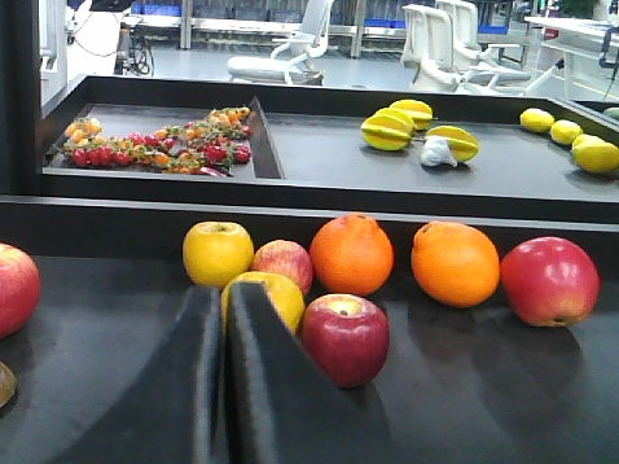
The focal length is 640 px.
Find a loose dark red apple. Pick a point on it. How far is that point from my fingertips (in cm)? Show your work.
Where the fingertips would meet: at (225, 325), depth: about 12.0 cm
Loose dark red apple: at (346, 337), depth: about 54.8 cm
Ahead = object depth - fingertip depth = 54.8 - 12.0 = 42.8 cm
Right of the fingertips: about 10.4 cm
Down from the fingertips: about 11.7 cm
Distance = sqrt(ahead^2 + right^2 + down^2) = sqrt(42.8^2 + 10.4^2 + 11.7^2) = 45.6 cm
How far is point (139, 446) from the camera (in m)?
0.070
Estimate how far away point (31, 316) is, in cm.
64.2
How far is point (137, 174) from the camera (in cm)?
86.9
